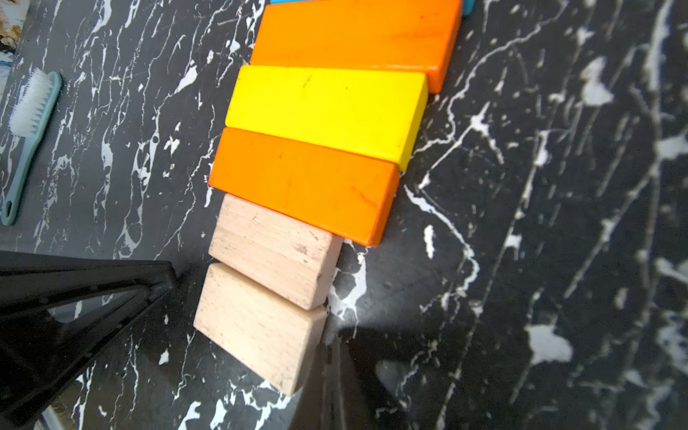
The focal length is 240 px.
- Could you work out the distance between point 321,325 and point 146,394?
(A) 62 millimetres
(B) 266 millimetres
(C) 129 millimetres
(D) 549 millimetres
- (C)
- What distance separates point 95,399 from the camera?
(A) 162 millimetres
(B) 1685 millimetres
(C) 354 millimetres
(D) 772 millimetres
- (A)
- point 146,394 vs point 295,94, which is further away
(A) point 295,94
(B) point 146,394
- (B)
